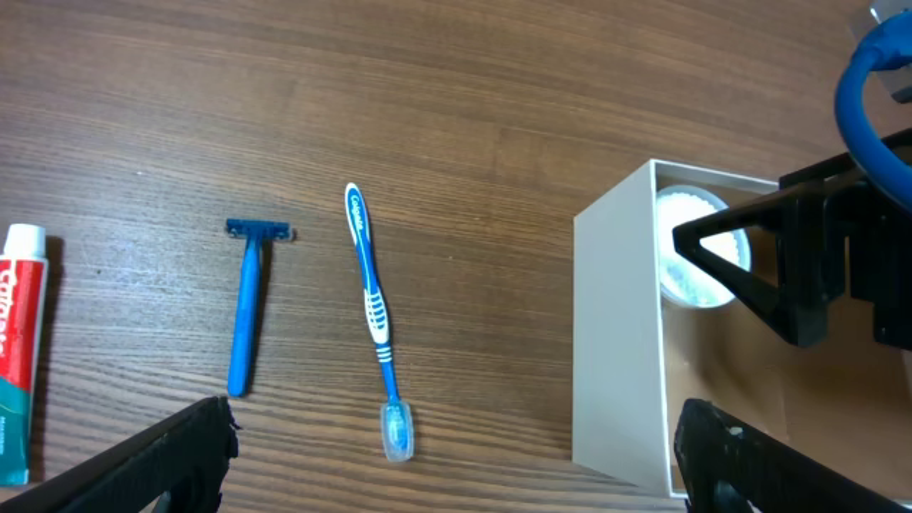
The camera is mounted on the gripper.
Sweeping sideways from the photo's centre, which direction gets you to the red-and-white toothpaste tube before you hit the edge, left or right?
Left.

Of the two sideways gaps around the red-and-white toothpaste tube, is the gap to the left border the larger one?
No.

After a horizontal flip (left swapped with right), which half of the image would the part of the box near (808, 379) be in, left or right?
Left.

